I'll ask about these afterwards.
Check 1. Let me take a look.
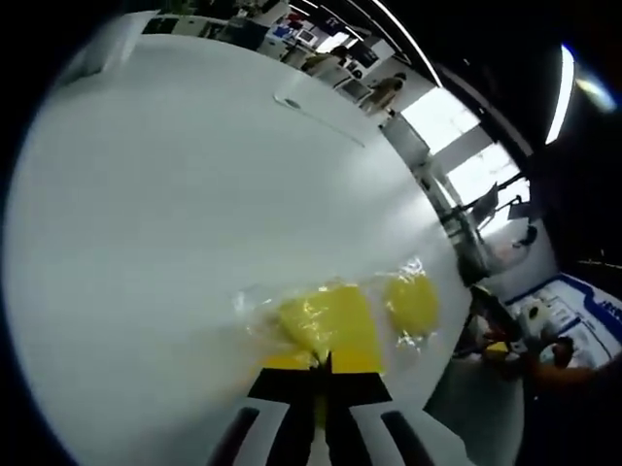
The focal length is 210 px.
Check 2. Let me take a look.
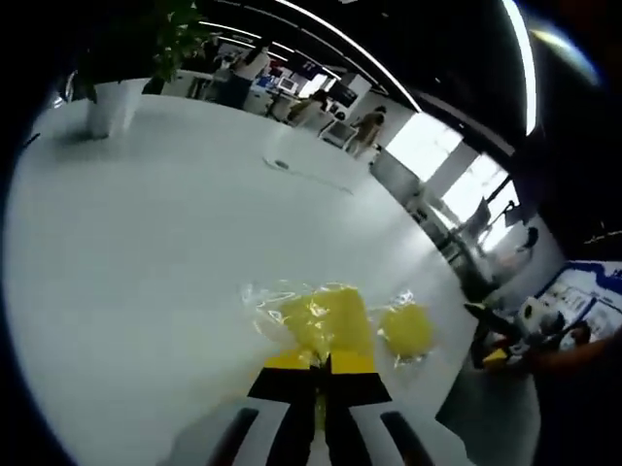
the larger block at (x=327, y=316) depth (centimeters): 10.9
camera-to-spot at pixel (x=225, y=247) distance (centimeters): 22.1
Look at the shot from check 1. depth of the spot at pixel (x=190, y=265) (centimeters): 11.9
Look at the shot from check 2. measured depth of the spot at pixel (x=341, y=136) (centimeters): 274.9
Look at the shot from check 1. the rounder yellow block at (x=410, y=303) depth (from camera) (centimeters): 22.4
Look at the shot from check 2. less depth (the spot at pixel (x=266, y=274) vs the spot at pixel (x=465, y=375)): spot at pixel (x=266, y=274)
